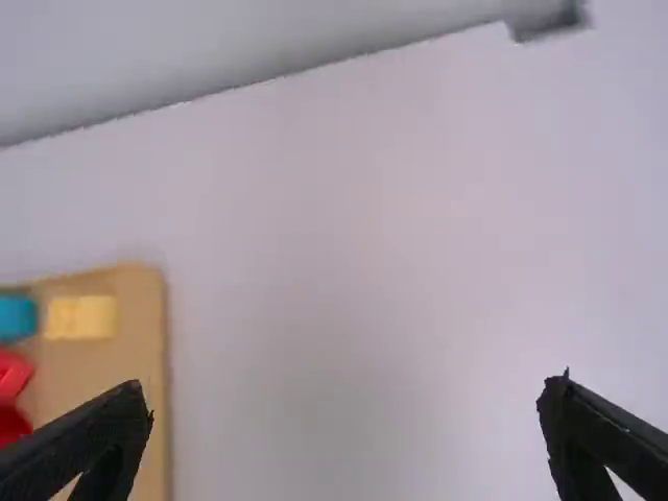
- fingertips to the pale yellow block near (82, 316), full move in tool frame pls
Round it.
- left 8 inches, down 4 inches, forward 8 inches
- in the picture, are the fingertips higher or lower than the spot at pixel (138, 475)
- higher
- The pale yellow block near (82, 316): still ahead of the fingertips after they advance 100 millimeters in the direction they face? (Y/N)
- Y
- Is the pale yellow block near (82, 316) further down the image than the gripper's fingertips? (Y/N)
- N
